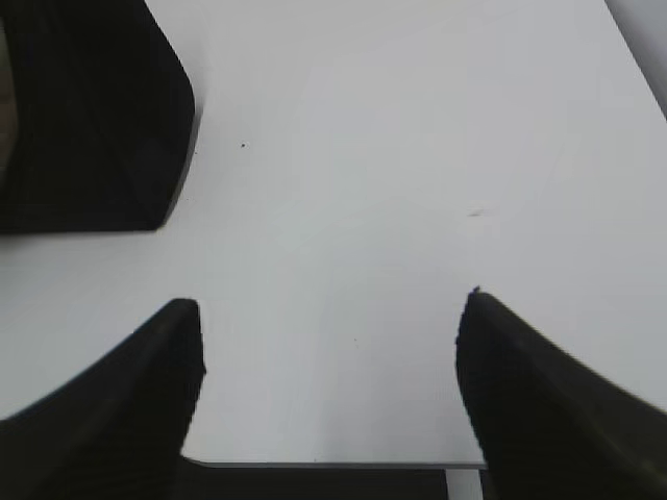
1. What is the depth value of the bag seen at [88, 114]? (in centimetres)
Around 33.7 centimetres.
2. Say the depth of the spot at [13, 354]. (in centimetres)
Around 36.6 centimetres.
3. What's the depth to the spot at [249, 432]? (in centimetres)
Around 32.2 centimetres.
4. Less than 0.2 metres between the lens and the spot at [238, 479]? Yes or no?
No.
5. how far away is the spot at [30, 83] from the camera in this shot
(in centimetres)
Around 31.8 centimetres.
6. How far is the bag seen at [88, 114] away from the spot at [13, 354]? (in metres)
Around 0.180 metres.
